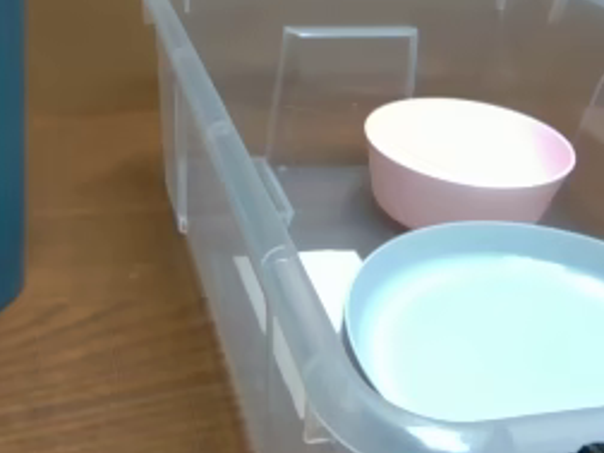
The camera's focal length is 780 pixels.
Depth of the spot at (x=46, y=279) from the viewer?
About 15.8 in from the camera.

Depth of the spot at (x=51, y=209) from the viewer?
About 18.1 in from the camera.

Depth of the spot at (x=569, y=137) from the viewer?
About 19.7 in from the camera.

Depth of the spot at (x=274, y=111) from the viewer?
About 20.1 in from the camera.

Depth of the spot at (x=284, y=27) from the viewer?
About 19.0 in from the camera.

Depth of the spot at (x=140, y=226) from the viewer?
About 17.9 in from the camera.

